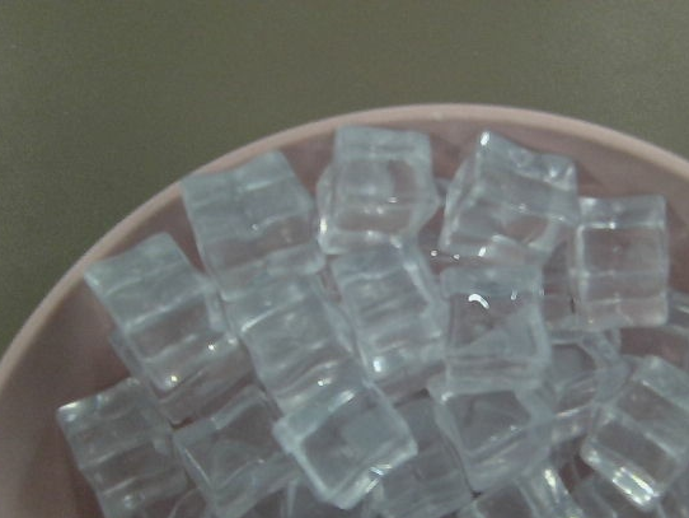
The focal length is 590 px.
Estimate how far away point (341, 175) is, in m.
0.129
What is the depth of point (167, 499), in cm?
15.2
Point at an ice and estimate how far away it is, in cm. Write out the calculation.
Position in the image: (511, 203)
Edges: (450, 185), (571, 226)
Size in the image = sqrt((571 - 450)^2 + (226 - 185)^2) = 128 px
Physical size: about 2.9 cm
Distance = focal length * physical size / size in the image = 590 * 2.9 / 128 = 13.4 cm
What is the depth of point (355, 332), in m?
0.133
